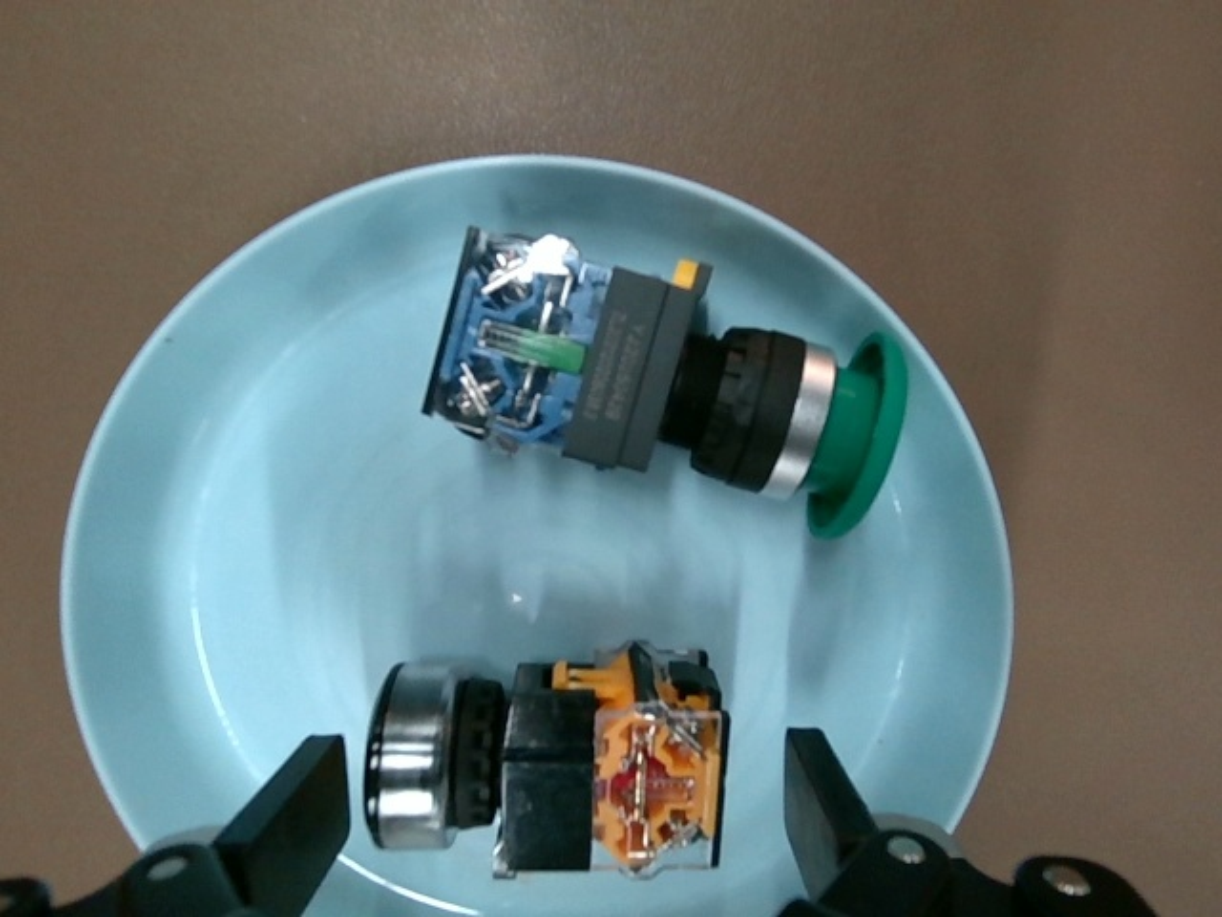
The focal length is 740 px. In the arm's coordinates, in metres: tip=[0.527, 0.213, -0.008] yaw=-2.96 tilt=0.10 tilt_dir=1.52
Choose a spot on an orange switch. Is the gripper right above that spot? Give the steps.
Orange switch: at (556, 765)
Where the gripper would land: (570, 747)
Error right in the picture ≈ -0.001 m
Error up in the picture ≈ 0.013 m, ignoring height (the point only appears below the landing spot because of the viewpoint)
Picture right, in the arm's axes = (cos(yaw), sin(yaw)) = (cos(-2.96), sin(-2.96)) = (-0.984, -0.181)
Picture up, in the arm's axes = (-sin(yaw), cos(yaw)) = (0.181, -0.984)
Move = error right * picture right + error up * picture up = -0.001 * (-0.984, -0.181) + 0.013 * (0.181, -0.984) = (0.003, -0.013) m
Goal = tip + move = (0.527, 0.213) + (0.003, -0.013) = (0.530, 0.200) m
Length of the move = sqrt(0.003^2 + (-0.013)^2) = 0.013 m
Lined up (within 0.02 m)? 0.013 < 0.02, so yes
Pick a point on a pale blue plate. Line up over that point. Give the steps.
Pale blue plate: at (230, 499)
Where the gripper would land: (570, 747)
Error right in the picture ≈ -0.071 m
Error up in the picture ≈ 0.058 m
Picture right, in the arm's axes = (cos(yaw), sin(yaw)) = (cos(-2.96), sin(-2.96)) = (-0.984, -0.181)
Picture up, in the arm's axes = (-sin(yaw), cos(yaw)) = (0.181, -0.984)
Move = error right * picture right + error up * picture up = -0.071 * (-0.984, -0.181) + 0.058 * (0.181, -0.984) = (0.080, -0.044) m
Goal = tip + move = (0.527, 0.213) + (0.080, -0.044) = (0.607, 0.169) m
Length of the move = sqrt(0.080^2 + (-0.044)^2) = 0.091 m
Lined up to begin with (within 0.02 m)? 0.091 >= 0.02, so no
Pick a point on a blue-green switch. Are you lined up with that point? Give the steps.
Blue-green switch: at (650, 373)
Where the gripper would land: (570, 747)
Error right in the picture ≈ 0.017 m
Error up in the picture ≈ 0.084 m
Picture right, in the arm's axes = (cos(yaw), sin(yaw)) = (cos(-2.96), sin(-2.96)) = (-0.984, -0.181)
Picture up, in the arm's axes = (-sin(yaw), cos(yaw)) = (0.181, -0.984)
Move = error right * picture right + error up * picture up = 0.017 * (-0.984, -0.181) + 0.084 * (0.181, -0.984) = (-0.002, -0.086) m
Goal = tip + move = (0.527, 0.213) + (-0.002, -0.086) = (0.525, 0.127) m
Length of the move = sqrt((-0.002)^2 + (-0.086)^2) = 0.086 m
Lined up (within 0.02 m)? 0.086 >= 0.02, so no
